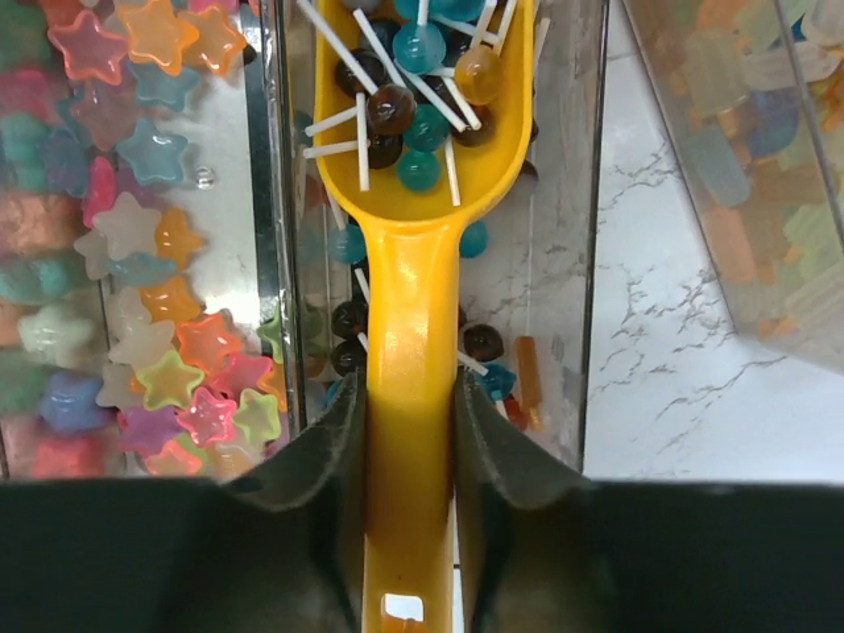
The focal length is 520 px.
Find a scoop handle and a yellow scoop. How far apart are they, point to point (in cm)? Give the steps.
Scoop handle: pixel (412, 372), depth ≈ 12.4 cm
Yellow scoop: pixel (412, 230), depth ≈ 12.5 cm
Offset in the image plane ≈ 3.4 cm
Depth offset = 12.5 - 12.4 = 0.1 cm
Straight-line distance = √(offset in the image plane² + depth offset²) = √(3.4² + 0.1²) = 3.4 cm
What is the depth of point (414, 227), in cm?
12.5
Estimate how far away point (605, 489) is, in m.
0.036
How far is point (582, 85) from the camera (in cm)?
17.5
